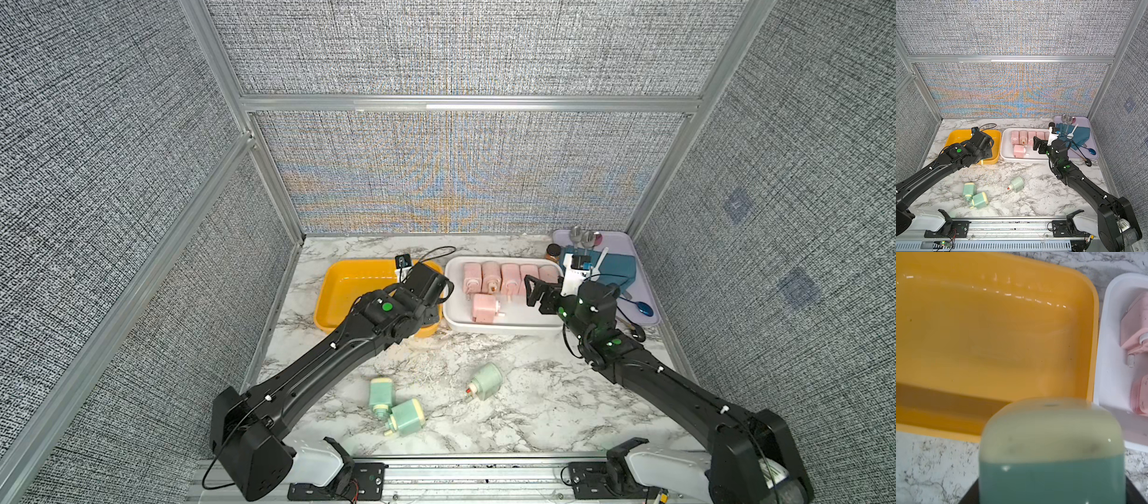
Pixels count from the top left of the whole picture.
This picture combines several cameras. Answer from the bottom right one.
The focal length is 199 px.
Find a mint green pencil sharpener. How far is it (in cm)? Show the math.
Position in the image: (1052, 464)
Edges: (979, 470), (1124, 470)
Apparent span = 1124 − 979 = 145 px
Physical span ≈ 5.2 cm
Distance = focal length × physical span / apparent span = 199 × 5.2 / 145 = 7.1 cm
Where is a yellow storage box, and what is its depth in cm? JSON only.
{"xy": [944, 335], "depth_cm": 32.0}
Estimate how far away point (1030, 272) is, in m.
0.315
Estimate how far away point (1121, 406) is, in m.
0.323
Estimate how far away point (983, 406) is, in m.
0.300
